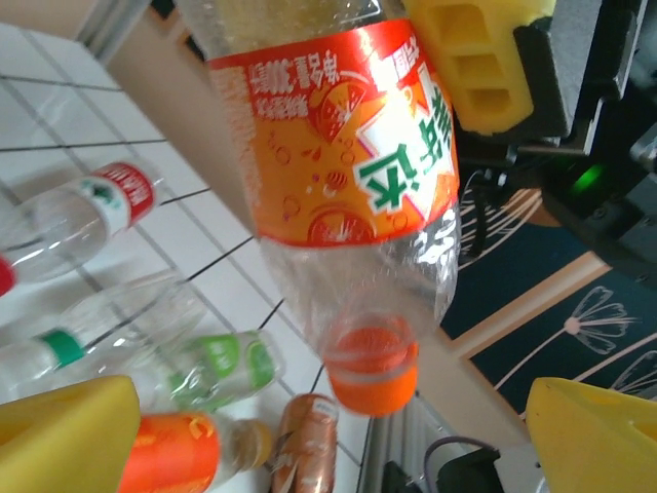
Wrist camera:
Prompt: Any idea how wide the orange-and-yellow label at pixel [339, 117] is? In cm, please. Return JSON.
Response: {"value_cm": 5.0}

Prompt: The bottle at pixel [65, 225] — depth? In cm, please. Return JSON.
Response: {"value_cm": 31.8}

Prompt: What's the length of the vector from the bottle at pixel [65, 225] to the orange-and-yellow label at pixel [339, 117]? In cm, please. Return JSON.
Response: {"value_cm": 31.9}

